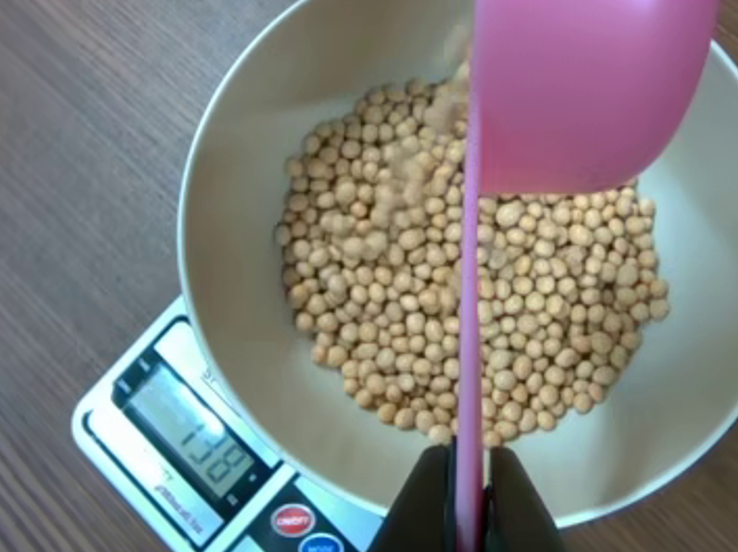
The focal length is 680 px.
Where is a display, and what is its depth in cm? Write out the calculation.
Position in the image: (207, 448)
Edges: (141, 383), (239, 480)
Size in pixels = sqrt((239 - 141)**2 + (480 - 383)**2) = 138 px
Physical size ~ 5.2 cm
Distance = focal length * physical size / size in pixels = 680 * 5.2 / 138 = 25.6 cm
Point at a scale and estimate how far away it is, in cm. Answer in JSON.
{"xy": [265, 536], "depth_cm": 23.7}
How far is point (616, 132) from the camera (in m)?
0.107
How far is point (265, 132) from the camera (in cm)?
21.3
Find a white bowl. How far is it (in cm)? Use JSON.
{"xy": [355, 38], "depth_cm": 22.3}
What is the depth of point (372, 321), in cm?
22.4
